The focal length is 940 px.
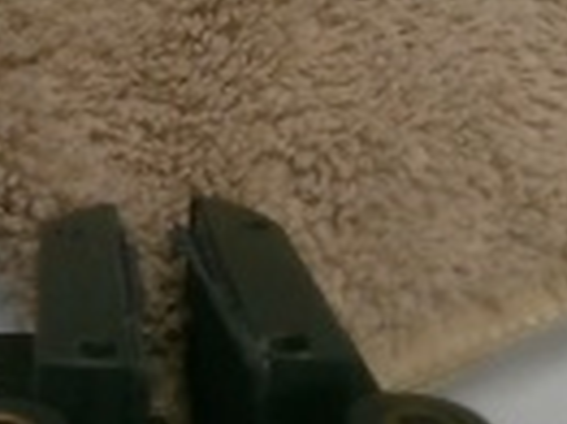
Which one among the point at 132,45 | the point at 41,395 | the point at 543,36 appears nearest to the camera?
the point at 41,395

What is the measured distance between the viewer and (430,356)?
0.368 ft

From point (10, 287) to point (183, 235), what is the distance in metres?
0.02

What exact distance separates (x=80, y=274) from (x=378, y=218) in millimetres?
44

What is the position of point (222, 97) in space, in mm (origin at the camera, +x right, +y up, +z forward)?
(-8, 14, 119)

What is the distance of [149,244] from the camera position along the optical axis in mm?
104

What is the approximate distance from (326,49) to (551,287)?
0.04 meters

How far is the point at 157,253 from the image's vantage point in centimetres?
10.4

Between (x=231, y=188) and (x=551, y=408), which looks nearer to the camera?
(x=231, y=188)

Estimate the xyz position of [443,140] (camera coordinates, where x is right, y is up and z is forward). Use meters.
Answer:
(0.019, 0.009, 0.126)

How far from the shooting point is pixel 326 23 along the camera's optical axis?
0.13m

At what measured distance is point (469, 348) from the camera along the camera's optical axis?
0.11 metres

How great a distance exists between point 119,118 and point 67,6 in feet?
0.06

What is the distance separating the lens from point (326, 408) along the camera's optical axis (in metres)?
0.08

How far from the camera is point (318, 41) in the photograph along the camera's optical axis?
0.421 ft

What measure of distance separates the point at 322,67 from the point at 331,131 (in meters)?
0.01

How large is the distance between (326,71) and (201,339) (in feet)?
0.16

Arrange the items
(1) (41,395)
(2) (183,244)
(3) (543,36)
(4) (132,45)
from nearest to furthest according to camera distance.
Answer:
(1) (41,395)
(2) (183,244)
(4) (132,45)
(3) (543,36)

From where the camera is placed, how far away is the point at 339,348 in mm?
77

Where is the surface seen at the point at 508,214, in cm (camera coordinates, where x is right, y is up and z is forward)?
(2.6, 0.0, 12.3)

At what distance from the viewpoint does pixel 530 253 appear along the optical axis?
0.12 metres

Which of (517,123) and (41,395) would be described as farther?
(517,123)
